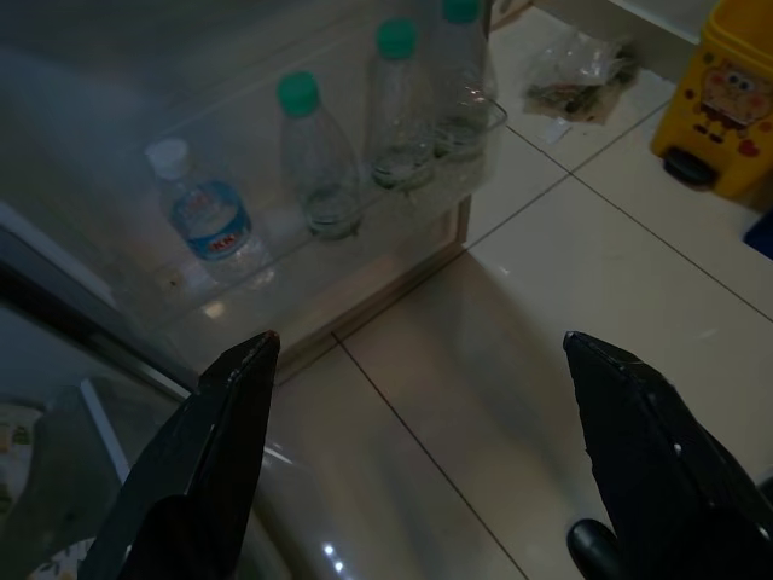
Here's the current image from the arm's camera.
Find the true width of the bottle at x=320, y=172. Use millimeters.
Around 59 mm.
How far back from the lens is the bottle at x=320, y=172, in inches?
Around 15.2 in.
